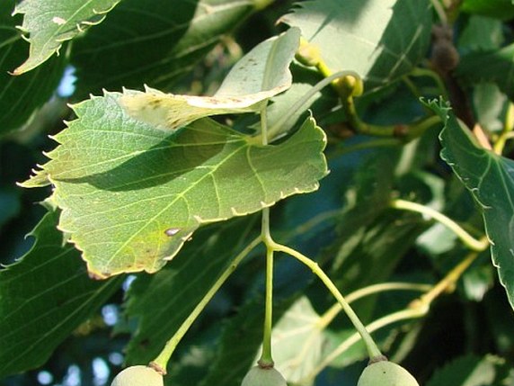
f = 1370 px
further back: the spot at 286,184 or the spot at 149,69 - the spot at 149,69
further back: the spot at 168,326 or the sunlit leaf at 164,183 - the spot at 168,326
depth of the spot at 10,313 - 0.207 meters
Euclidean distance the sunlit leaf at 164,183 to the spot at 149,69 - 0.068 meters
